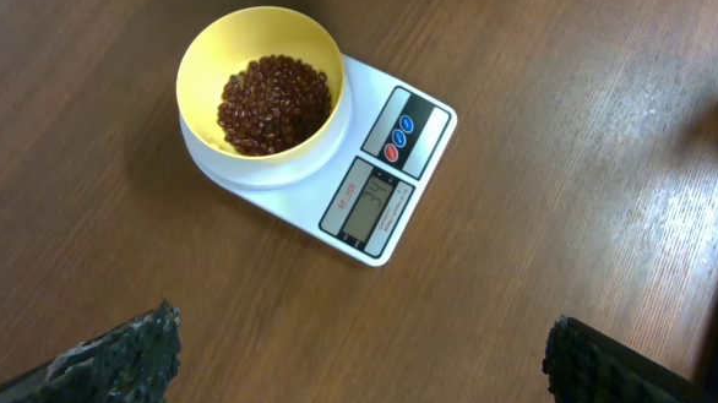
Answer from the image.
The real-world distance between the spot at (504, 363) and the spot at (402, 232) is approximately 0.130 meters.
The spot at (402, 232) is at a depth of 0.324 meters.
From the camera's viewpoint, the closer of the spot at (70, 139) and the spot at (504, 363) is the spot at (504, 363).
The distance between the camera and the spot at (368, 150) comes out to 0.332 meters.
